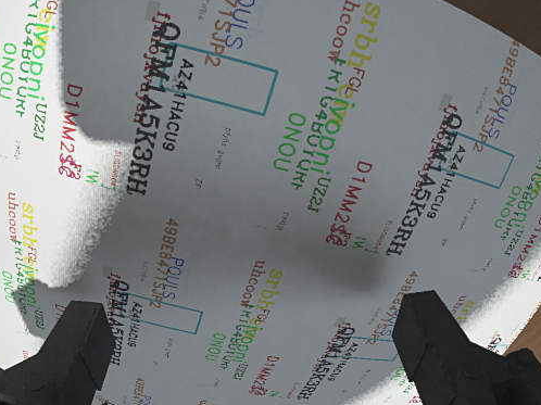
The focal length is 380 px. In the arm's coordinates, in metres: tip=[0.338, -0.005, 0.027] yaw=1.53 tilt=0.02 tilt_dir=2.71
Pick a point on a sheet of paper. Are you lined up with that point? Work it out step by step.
Sheet of paper: pixel (192, 155)
Going straight down, the gripper lands at: (252, 292)
Gap right in the image ≈ -0.014 m
Gap up in the image ≈ 0.043 m
Image right, in the arm's axes = (cos(yaw), sin(yaw)) = (cos(1.53), sin(1.53)) = (0.041, 0.999)
Image up, in the arm's axes = (-sin(yaw), cos(yaw)) = (-0.999, 0.041)
Move = gap right × image right + gap up × image up = -0.014 × (0.041, 0.999) + 0.043 × (-0.999, 0.041) = (-0.044, -0.012) m
Target = tip + move = (0.338, -0.005) + (-0.044, -0.012) = (0.294, -0.017) m
Distance to move = √((-0.044)² + (-0.012)²) = 0.046 m
Lined up (within 0.02 m)? 0.046 ≥ 0.02, so no
